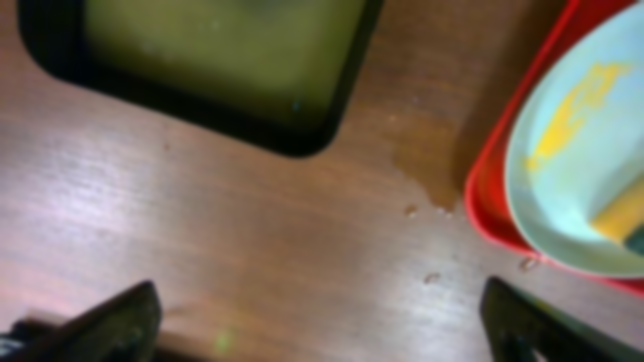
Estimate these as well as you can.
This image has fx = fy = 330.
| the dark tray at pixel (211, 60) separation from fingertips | 18.2 cm |
